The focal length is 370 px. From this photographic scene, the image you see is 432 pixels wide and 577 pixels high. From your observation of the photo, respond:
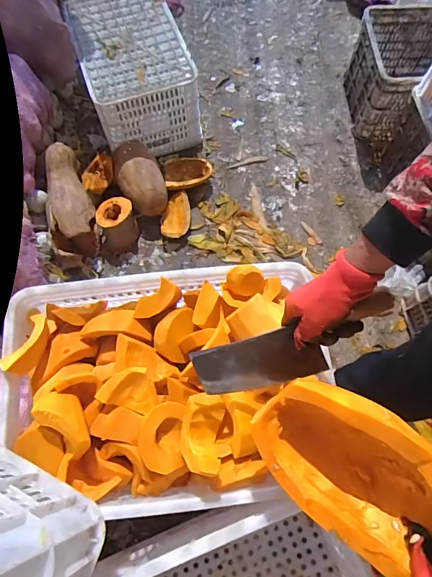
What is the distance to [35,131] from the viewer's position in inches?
42.76

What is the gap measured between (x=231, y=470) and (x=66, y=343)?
1.083 ft

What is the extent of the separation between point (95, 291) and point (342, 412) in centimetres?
43.1

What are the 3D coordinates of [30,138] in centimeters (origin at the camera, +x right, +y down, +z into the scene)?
(-54.2, -43.7, 107.9)

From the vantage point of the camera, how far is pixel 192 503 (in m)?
0.514

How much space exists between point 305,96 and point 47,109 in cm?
94.1

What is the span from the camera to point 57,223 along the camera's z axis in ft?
3.525

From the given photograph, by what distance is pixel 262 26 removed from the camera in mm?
1540

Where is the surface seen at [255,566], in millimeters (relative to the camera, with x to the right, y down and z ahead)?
(75, 524, 698)

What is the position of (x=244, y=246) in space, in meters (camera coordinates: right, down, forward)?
(0.096, -0.139, 1.233)

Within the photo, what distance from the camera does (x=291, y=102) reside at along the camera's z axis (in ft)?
4.720

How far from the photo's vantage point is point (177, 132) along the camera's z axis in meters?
1.277

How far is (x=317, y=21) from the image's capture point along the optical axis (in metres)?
1.548

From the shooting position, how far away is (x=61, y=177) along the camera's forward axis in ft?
3.598

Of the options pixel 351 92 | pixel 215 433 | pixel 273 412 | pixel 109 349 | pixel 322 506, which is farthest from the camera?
pixel 351 92

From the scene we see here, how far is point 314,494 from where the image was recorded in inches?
16.20

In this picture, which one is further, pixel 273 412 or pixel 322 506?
pixel 273 412

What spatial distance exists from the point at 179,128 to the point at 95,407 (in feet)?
3.289

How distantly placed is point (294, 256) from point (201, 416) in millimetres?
803

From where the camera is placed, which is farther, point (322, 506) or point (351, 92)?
point (351, 92)

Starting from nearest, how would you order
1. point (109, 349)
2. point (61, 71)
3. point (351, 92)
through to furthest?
point (109, 349)
point (61, 71)
point (351, 92)

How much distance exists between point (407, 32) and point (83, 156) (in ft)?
4.074

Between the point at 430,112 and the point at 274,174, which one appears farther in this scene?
the point at 274,174
